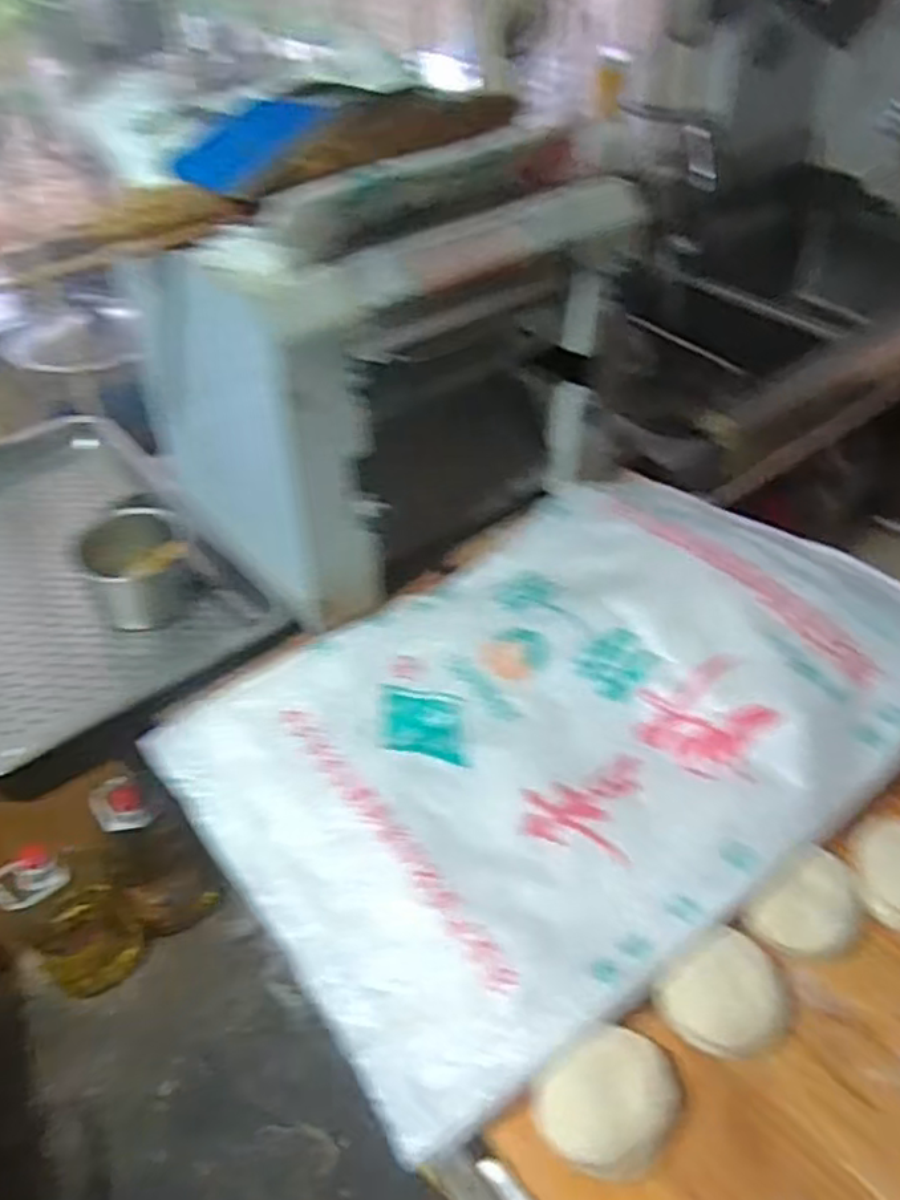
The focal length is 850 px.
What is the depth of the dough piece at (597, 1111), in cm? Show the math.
Endpoints: (652, 1040), (565, 1161)
True span ≈ 10.8 cm
Span in the image = √((652 - 565)² + (1161 - 1040)²) = 149 px
Distance from the camera = focal length · true span / span in the image = 850 · 10.8 / 149 = 61.6 cm
